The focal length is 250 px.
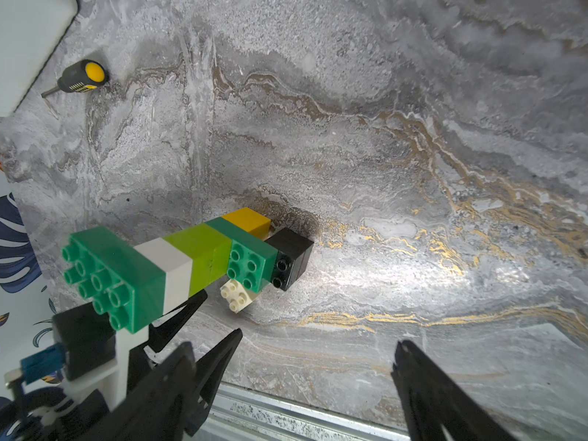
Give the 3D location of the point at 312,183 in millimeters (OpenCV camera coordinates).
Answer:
(16, -31, 214)

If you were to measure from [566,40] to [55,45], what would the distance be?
52.4cm

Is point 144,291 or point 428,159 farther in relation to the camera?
point 428,159

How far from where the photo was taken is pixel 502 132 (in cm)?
14.8

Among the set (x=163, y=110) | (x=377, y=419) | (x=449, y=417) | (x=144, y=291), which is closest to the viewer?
(x=449, y=417)

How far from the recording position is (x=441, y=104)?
159mm

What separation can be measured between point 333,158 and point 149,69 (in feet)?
0.759

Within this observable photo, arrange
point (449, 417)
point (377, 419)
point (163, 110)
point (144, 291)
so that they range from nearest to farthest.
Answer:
point (449, 417) < point (144, 291) < point (377, 419) < point (163, 110)

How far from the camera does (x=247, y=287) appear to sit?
19.5cm

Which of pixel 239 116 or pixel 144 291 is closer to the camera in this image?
pixel 144 291

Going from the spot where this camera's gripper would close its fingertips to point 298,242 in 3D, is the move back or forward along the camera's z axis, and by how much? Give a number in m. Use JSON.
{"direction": "forward", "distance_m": 0.124}

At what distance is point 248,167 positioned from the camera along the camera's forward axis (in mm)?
241

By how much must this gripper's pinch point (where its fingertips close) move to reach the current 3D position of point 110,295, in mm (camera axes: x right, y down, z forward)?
(-105, -10, 44)

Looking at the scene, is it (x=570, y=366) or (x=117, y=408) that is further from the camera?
(x=570, y=366)

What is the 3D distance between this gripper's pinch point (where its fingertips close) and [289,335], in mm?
184

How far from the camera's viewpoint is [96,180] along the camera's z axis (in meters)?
0.373

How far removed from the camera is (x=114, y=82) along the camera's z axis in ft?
0.993

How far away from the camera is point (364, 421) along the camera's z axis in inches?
9.85

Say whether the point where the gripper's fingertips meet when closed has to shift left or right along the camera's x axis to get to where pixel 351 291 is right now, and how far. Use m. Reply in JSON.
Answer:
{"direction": "right", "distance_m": 0.049}

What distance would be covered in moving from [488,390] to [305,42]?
0.940 feet

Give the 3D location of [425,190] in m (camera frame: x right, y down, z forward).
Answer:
(0.094, -0.020, 0.175)

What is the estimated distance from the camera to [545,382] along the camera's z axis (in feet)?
0.555

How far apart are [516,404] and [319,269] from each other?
6.71 inches

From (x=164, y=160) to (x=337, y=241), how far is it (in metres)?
0.222

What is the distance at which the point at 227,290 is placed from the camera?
0.880 ft

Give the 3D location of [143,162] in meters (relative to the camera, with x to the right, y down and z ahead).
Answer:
(-0.190, -0.068, 0.313)

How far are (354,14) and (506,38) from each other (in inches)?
3.69
